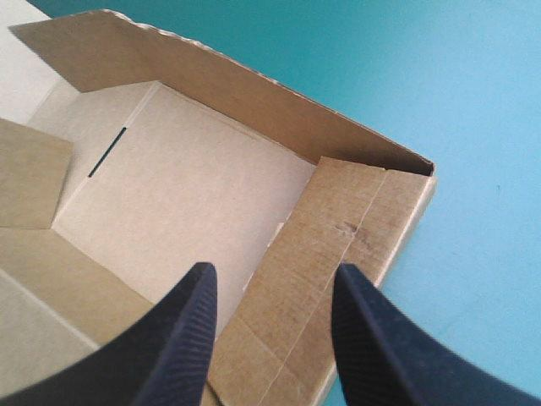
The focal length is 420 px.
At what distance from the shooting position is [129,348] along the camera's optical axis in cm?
7.6

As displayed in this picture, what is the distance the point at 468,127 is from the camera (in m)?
0.35

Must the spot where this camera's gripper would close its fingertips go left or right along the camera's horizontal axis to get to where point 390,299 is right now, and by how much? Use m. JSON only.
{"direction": "right", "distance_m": 0.092}

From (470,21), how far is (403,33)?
5.8 centimetres

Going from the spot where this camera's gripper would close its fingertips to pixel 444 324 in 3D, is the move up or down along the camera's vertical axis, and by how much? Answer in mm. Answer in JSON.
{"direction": "down", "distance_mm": 73}

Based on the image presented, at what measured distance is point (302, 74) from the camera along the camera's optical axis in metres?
0.39

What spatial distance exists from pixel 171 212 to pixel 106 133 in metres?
0.11

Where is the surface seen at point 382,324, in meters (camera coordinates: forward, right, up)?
(0.087, 0.023, -0.029)

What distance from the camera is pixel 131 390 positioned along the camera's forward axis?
0.06 metres

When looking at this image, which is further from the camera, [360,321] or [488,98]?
[488,98]

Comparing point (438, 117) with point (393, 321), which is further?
point (438, 117)

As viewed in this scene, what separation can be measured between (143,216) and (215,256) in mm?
79

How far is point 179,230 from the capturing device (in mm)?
365

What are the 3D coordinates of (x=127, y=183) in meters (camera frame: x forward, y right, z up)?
(0.390, -0.132, 0.000)

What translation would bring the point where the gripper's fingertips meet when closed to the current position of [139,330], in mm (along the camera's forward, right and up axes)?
(-39, -27, 3)

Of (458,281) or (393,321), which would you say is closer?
(393,321)

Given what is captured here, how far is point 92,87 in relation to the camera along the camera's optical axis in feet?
1.41

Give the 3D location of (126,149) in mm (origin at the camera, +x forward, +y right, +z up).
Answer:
(400, -137, 33)

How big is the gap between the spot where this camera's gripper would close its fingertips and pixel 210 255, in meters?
0.24

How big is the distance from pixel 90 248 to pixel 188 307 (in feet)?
1.06

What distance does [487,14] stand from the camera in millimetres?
374

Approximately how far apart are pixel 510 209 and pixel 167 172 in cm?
28.8

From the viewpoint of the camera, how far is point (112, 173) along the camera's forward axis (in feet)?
1.30

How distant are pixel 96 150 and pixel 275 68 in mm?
190

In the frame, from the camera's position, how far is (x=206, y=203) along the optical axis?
1.208 feet
